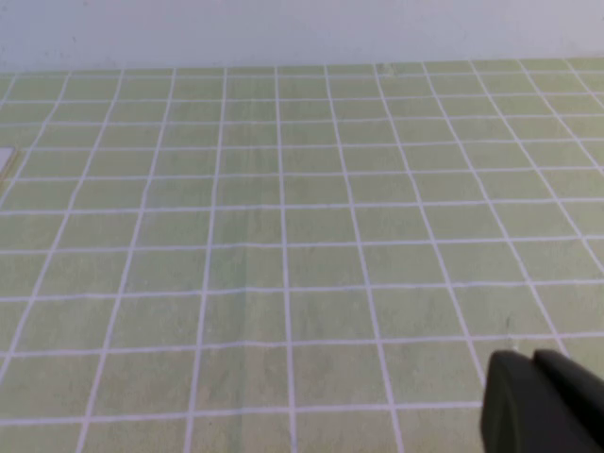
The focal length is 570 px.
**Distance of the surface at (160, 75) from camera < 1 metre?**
Yes

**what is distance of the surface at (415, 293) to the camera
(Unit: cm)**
33.0 centimetres

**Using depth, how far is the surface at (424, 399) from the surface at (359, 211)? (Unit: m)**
0.146 metres

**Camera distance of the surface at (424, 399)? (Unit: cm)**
27.7 centimetres

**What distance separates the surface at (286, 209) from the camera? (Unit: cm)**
38.6 centimetres

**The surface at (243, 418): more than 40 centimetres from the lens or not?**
No

